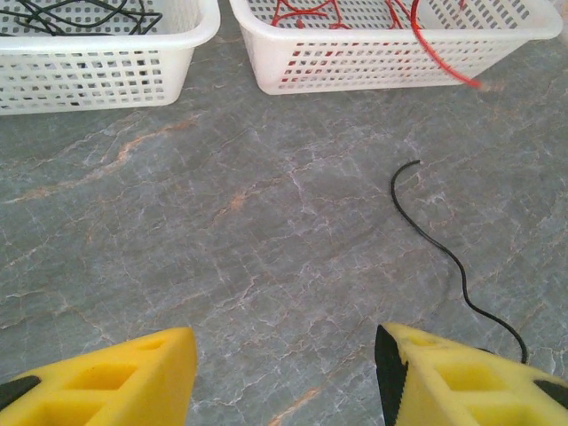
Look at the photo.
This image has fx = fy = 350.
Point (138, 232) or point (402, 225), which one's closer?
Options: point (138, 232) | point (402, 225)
point (138, 232)
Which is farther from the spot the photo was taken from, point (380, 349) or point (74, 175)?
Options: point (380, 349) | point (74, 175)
point (74, 175)
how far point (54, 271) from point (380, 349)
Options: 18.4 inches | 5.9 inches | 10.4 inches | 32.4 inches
10.4 inches
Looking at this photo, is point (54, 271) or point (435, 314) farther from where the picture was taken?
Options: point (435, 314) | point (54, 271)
point (435, 314)
